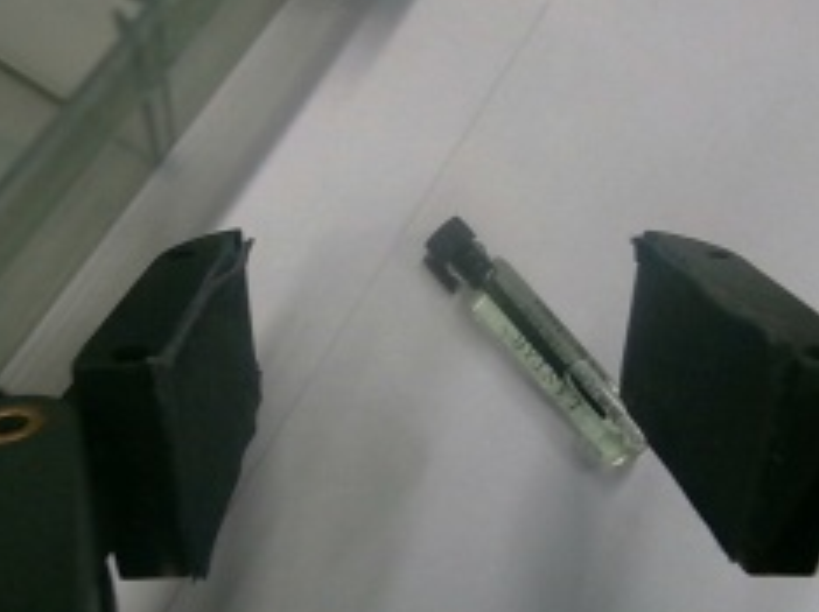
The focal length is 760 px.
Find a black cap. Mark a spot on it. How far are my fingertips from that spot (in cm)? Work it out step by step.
Where the fingertips would meet: at (425, 324), depth ≈ 10.8 cm
Black cap: at (456, 260), depth ≈ 13.4 cm
Forward = object depth - fingertip depth = 13.4 - 10.8 = 2.6 cm
Right of the fingertips ≈ 0.7 cm
Down from the fingertips ≈ -1.2 cm
Straight-line distance = √(forward² + right² + down²) = √(2.6² + 0.7² + (-1.2)²) = 2.9 cm
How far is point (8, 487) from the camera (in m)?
0.07
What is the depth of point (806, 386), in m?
0.08
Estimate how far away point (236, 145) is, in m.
0.14
